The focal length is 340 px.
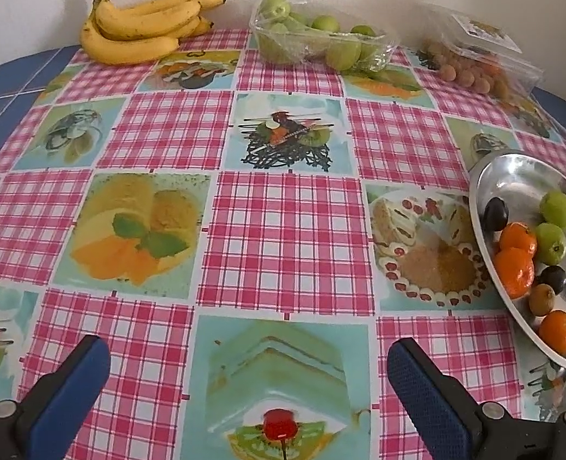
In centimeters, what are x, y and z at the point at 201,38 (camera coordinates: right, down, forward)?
(-12.0, -30.0, 45.1)

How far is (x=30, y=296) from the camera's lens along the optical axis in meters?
0.21

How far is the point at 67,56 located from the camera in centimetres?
43.8

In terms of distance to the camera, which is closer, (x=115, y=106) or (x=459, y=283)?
(x=459, y=283)

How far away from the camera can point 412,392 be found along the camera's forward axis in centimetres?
8.9

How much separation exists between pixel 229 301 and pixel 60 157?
0.24 m

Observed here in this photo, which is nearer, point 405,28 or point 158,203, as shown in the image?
point 158,203

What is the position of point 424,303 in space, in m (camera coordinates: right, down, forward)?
(0.106, 0.053, 0.229)

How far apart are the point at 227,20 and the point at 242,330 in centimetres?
47.9

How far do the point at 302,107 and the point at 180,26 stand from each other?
0.23m

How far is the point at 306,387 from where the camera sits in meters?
0.19

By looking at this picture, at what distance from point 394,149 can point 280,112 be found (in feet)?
0.41

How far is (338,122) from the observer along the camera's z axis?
1.105ft

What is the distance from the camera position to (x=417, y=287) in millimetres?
236

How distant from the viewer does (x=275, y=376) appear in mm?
194

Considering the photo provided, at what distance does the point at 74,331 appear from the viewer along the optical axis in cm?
19.7

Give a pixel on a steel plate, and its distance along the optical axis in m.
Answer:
[512,171], 0.298 m

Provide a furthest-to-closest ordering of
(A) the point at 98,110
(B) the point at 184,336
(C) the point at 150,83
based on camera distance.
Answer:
(C) the point at 150,83 > (A) the point at 98,110 > (B) the point at 184,336
